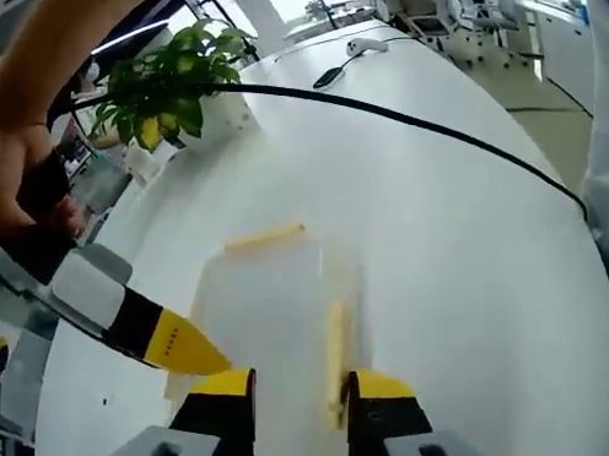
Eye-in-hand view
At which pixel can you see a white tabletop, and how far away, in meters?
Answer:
(465, 267), 0.175 metres
